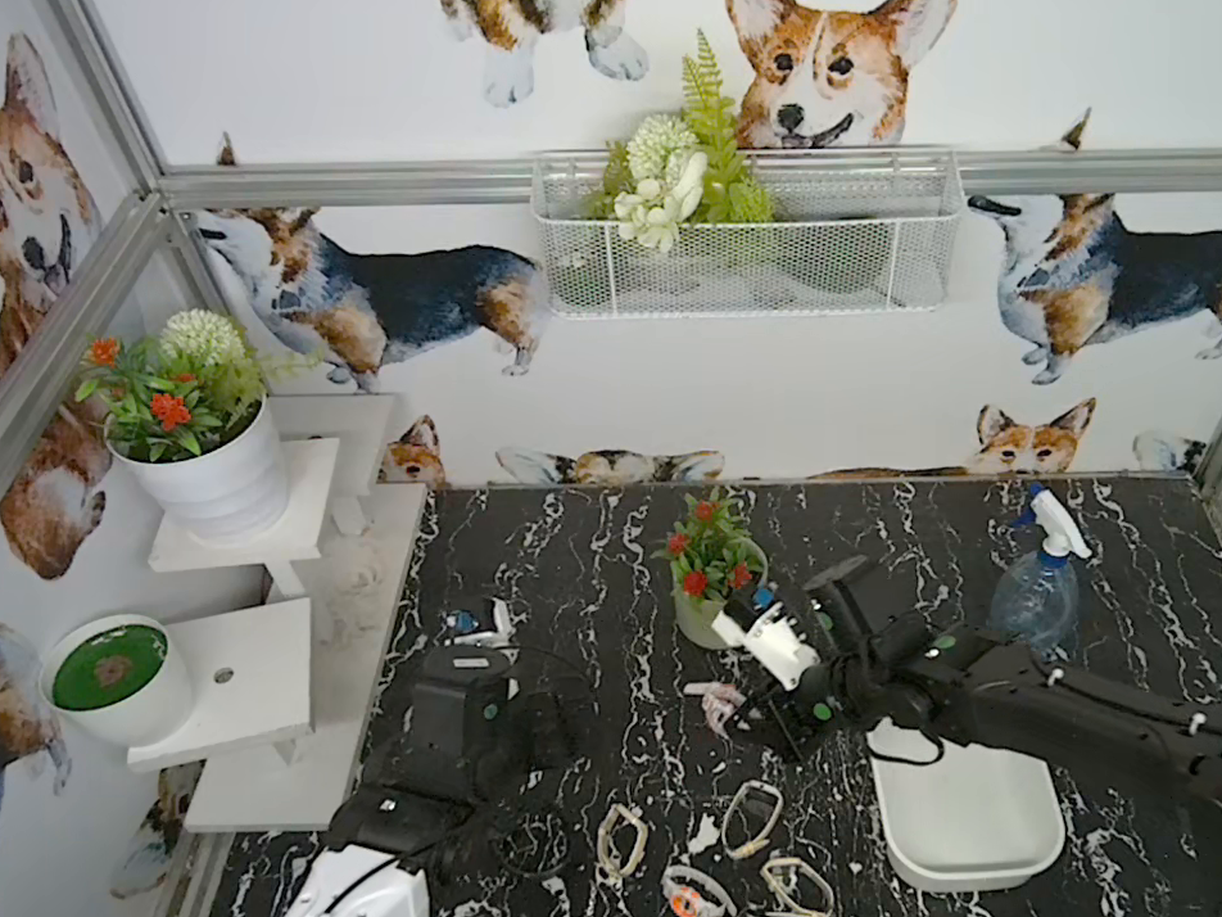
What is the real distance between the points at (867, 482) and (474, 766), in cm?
76.7
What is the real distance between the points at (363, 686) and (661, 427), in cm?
47.5
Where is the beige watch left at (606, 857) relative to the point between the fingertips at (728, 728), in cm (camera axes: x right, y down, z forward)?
-11.6, 12.9, 3.5
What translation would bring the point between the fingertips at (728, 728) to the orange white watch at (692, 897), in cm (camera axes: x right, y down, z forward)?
-3.3, 15.0, -1.3
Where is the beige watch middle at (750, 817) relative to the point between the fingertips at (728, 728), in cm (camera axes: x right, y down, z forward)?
2.2, 9.9, 6.8
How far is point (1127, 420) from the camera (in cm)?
123.0
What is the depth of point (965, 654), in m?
0.688
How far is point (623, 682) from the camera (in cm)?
105.7
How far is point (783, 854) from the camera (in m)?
0.924
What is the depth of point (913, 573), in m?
1.156
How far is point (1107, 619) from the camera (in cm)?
111.0
